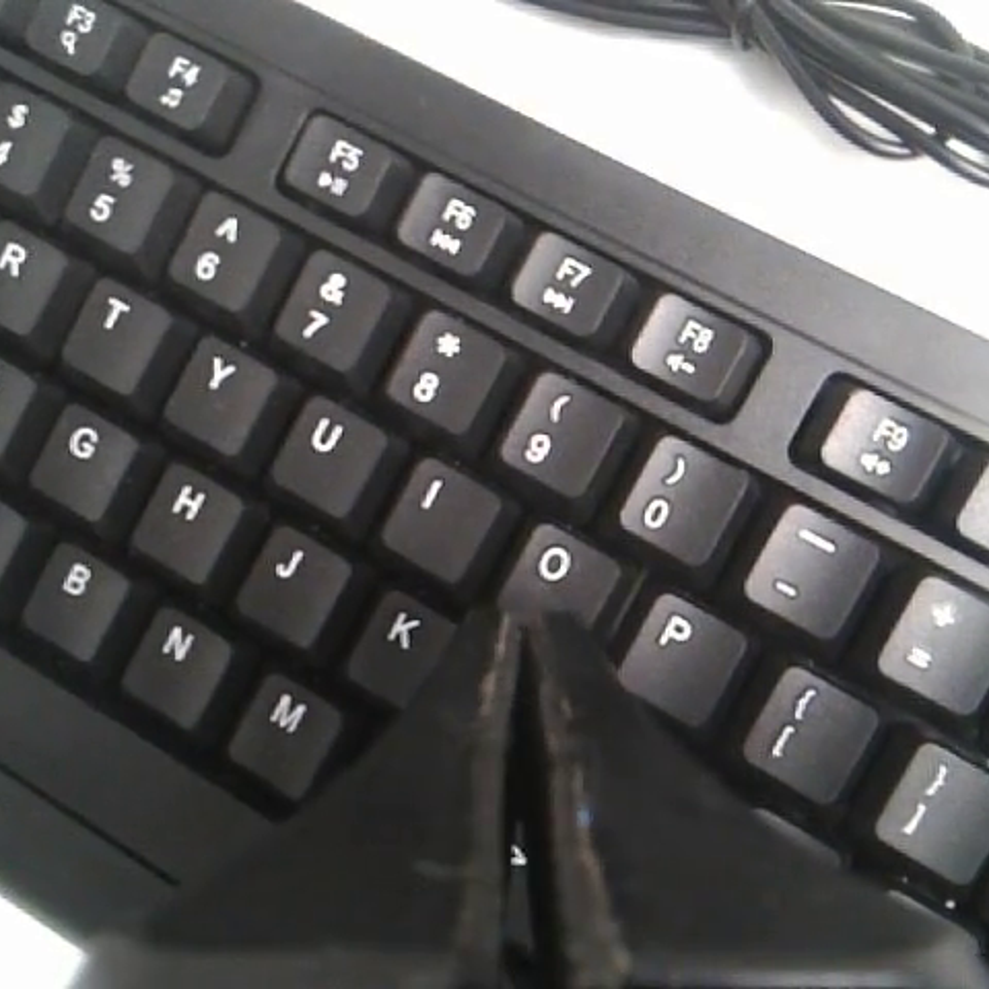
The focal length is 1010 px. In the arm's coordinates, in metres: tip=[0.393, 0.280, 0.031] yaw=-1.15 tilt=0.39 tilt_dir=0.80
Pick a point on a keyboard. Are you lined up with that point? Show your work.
Keyboard: pixel (270, 355)
Where the gripper would land: (542, 695)
Offset right in the picture ≈ -0.042 m
Offset up in the picture ≈ 0.047 m
Picture right, in the arm's axes = (cos(yaw), sin(yaw)) = (cos(-1.15), sin(-1.15)) = (0.408, -0.913)
Picture up, in the arm's axes = (-sin(yaw), cos(yaw)) = (0.913, 0.408)
Move = offset right * picture right + offset up * picture up = -0.042 * (0.408, -0.913) + 0.047 * (0.913, 0.408) = (0.026, 0.058) m
Goal = tip + move = (0.393, 0.280) + (0.026, 0.058) = (0.419, 0.338) m
Length of the move = sqrt(0.026^2 + 0.058^2) = 0.064 m
Lined up (within 0.02 m)? 0.064 >= 0.02, so no
